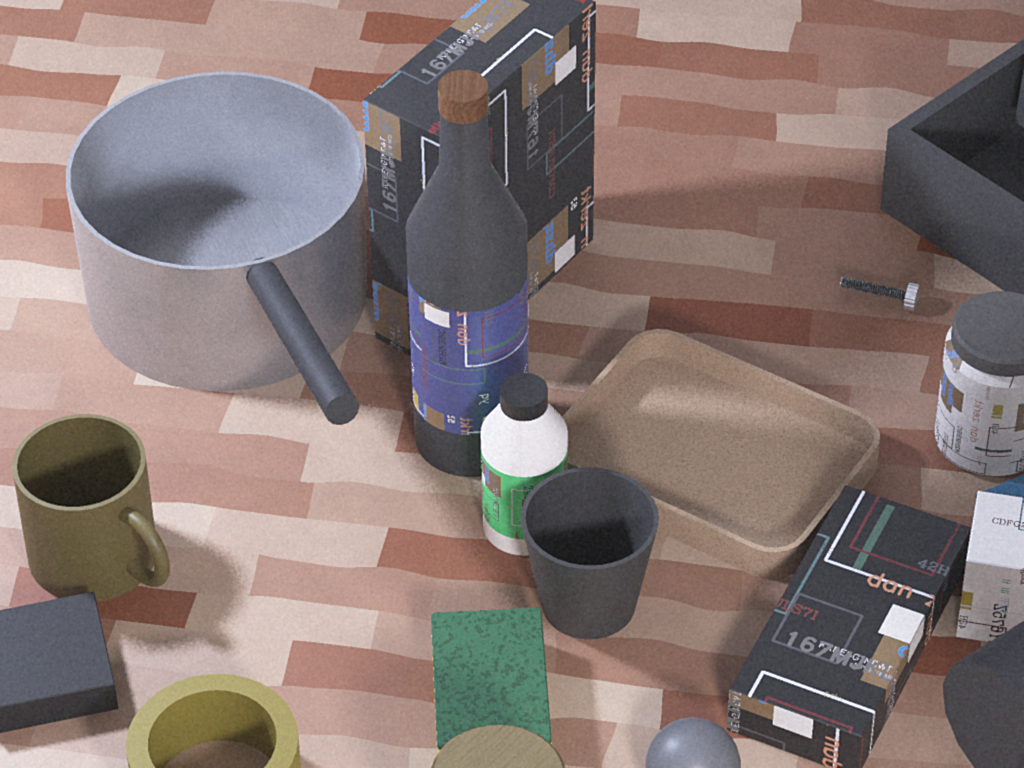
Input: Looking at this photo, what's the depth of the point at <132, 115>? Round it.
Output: The picture puts the point at <132, 115> at a depth of 2.2 m.
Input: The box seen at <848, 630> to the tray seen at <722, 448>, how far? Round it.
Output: The distance from the box seen at <848, 630> to the tray seen at <722, 448> is 0.2 m.
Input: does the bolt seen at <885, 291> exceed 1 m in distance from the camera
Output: yep
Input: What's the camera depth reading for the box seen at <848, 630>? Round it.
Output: The depth at the box seen at <848, 630> is 2.0 m.
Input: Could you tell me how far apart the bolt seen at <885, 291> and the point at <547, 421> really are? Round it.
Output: The actual distance between the bolt seen at <885, 291> and the point at <547, 421> is close to 0.3 m.
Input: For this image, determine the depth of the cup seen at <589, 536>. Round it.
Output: In this image, the depth of the cup seen at <589, 536> is roughly 2.0 m.
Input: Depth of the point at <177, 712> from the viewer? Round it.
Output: The camera is separated from the point at <177, 712> by 1.9 m.
